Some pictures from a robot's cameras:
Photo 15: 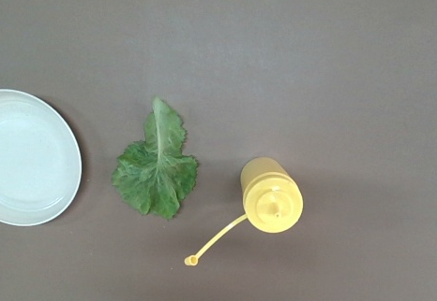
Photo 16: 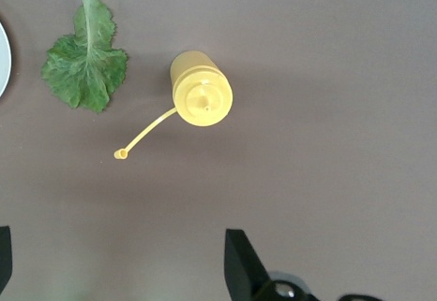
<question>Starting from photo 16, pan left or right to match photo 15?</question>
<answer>left</answer>
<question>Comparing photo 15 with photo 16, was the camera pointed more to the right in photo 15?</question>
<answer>no</answer>
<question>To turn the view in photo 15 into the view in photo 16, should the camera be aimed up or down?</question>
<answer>down</answer>
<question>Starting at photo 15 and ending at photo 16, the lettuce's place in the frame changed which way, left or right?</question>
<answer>left</answer>
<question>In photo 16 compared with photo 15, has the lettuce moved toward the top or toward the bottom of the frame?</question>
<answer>toward the top</answer>
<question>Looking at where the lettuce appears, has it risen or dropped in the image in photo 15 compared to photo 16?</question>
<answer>dropped</answer>
